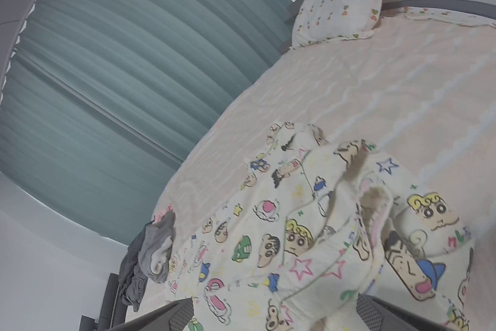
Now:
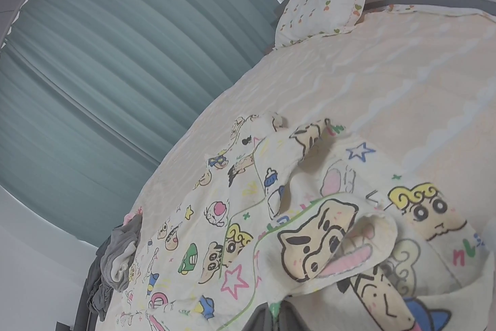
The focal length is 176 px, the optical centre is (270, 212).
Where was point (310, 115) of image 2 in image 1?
[342, 128]
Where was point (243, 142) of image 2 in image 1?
[282, 148]
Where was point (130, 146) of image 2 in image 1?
[152, 144]
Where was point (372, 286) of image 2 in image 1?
[399, 256]
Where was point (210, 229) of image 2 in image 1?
[261, 224]
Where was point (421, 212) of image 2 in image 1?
[428, 212]
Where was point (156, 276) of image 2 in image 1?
[207, 265]
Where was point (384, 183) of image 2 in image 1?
[404, 191]
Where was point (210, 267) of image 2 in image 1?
[267, 254]
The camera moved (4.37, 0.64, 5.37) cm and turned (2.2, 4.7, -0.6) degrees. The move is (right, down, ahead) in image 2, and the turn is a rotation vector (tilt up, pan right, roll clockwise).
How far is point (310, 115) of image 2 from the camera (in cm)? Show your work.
In image 1: (342, 128)
Lens distortion: too large to triangulate
Depth ≈ 22.0 cm
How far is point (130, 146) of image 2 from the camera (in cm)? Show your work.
In image 1: (152, 144)
Lens distortion: too large to triangulate
Depth ≈ 124.2 cm
